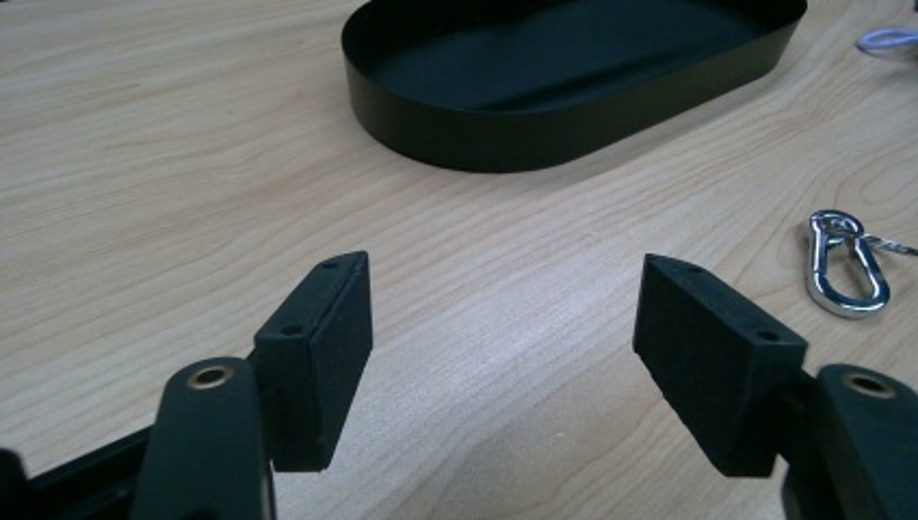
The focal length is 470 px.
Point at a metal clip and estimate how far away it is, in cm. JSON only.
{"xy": [836, 230], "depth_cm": 17.9}
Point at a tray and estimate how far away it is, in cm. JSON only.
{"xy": [499, 85], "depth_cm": 26.3}
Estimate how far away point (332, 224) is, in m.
0.19
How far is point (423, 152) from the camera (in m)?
0.21
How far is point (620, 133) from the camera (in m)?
0.23
